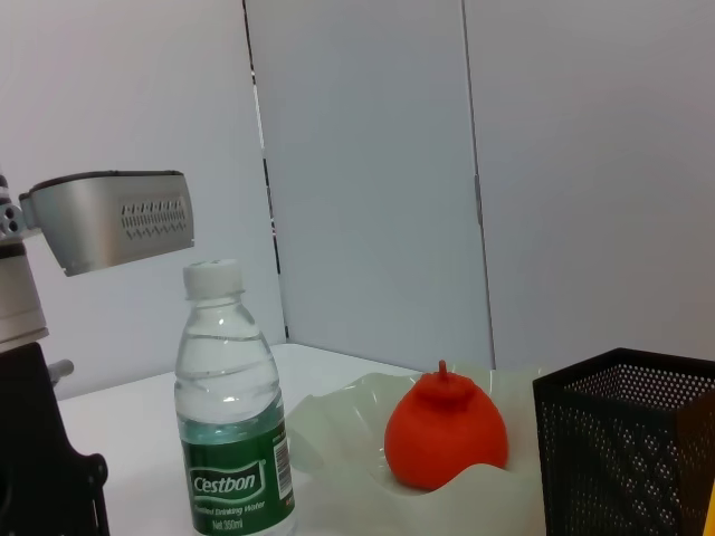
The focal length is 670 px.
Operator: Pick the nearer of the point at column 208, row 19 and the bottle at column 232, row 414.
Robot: the bottle at column 232, row 414
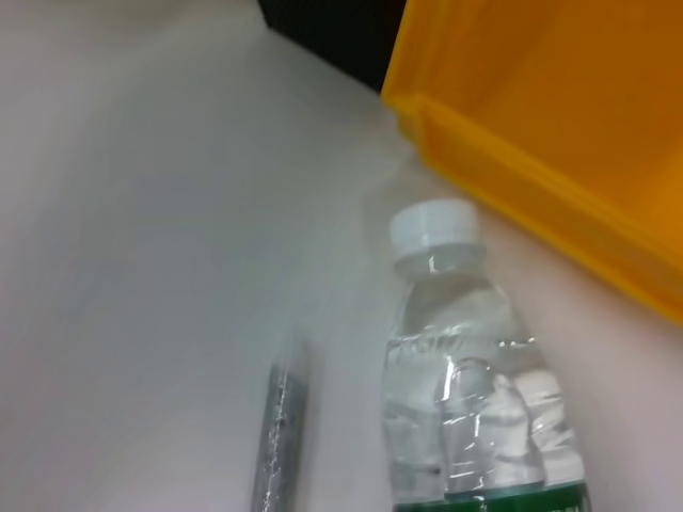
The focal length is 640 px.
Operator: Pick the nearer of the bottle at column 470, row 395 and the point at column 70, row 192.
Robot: the bottle at column 470, row 395
